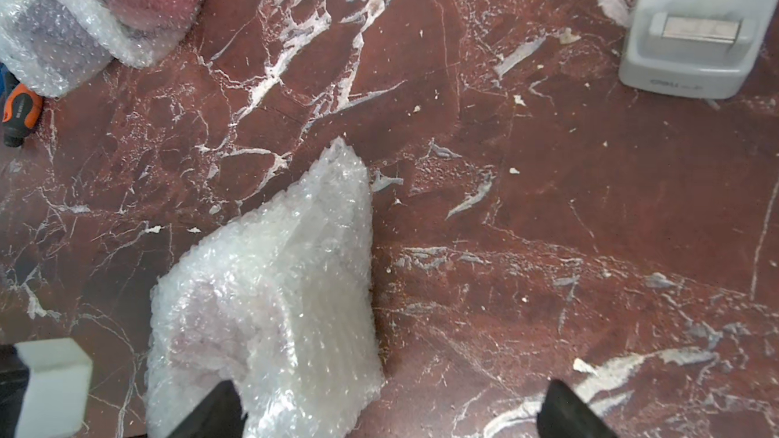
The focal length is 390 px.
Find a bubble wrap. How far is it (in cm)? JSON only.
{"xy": [263, 319], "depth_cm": 19.0}
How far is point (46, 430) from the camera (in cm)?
14.9
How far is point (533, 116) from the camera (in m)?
0.231
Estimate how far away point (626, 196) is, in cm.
20.4
